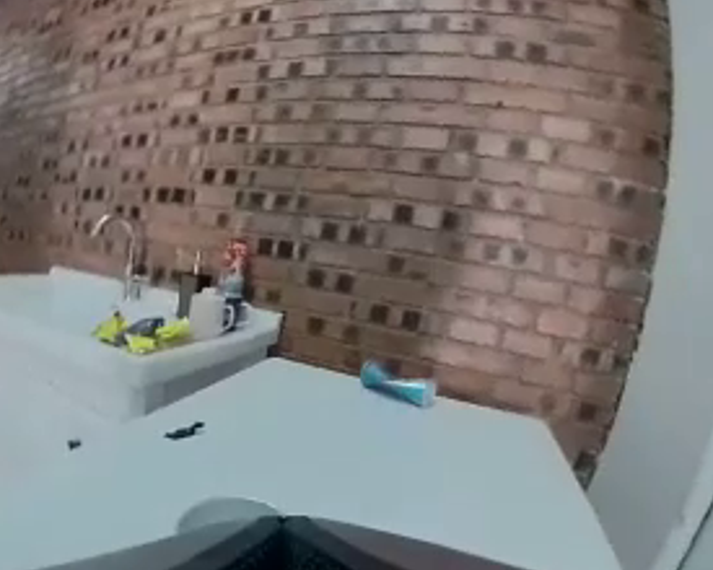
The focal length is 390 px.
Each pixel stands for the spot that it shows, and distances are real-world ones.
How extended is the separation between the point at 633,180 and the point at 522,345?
17.18 inches

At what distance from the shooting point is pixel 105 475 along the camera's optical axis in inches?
12.40

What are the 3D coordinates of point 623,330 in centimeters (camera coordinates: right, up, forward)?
(58.7, -8.6, 79.9)

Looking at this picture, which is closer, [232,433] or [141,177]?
[232,433]

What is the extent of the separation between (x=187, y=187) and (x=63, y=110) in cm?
79.6

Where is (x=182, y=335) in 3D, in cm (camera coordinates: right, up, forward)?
(-32.7, -9.3, 68.7)

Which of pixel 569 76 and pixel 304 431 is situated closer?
pixel 304 431

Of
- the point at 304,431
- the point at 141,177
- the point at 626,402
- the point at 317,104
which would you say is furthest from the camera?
the point at 141,177

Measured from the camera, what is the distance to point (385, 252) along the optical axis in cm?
93.3

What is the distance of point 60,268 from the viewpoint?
4.040 ft

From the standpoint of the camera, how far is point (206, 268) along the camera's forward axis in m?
1.067

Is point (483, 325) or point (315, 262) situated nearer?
point (483, 325)

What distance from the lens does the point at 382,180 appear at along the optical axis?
0.931 m

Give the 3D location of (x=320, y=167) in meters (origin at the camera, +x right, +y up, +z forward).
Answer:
(-0.086, 0.297, 0.970)

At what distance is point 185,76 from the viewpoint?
107.8 centimetres

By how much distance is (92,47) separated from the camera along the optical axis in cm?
119.9

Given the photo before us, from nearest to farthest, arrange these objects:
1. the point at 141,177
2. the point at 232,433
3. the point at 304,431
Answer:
the point at 232,433, the point at 304,431, the point at 141,177

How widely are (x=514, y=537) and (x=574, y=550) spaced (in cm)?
6.8

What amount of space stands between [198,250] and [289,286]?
0.312 m

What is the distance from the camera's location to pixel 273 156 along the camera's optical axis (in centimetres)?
100.3

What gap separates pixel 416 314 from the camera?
918mm

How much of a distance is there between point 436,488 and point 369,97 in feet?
2.827

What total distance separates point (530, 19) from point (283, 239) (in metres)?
0.806
